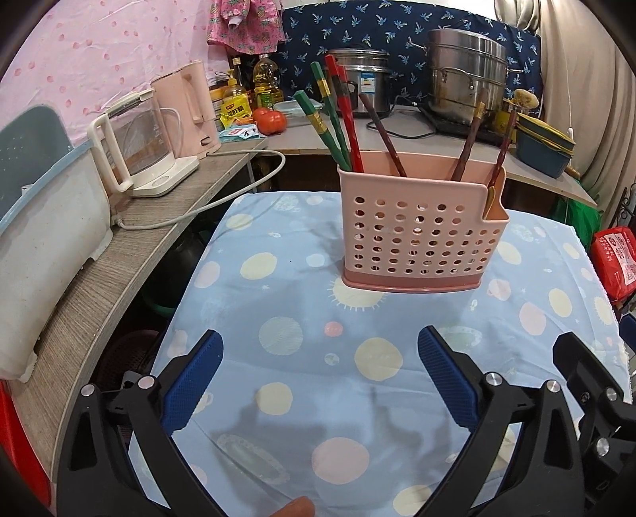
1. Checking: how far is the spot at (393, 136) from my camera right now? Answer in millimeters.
598 millimeters
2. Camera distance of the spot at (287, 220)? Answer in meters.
0.402 meters
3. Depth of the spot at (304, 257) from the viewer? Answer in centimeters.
33.7 centimeters
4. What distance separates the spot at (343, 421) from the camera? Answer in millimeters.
183 millimeters
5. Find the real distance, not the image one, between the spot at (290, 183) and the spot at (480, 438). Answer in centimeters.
78.5 centimeters
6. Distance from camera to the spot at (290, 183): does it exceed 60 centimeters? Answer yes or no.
Yes
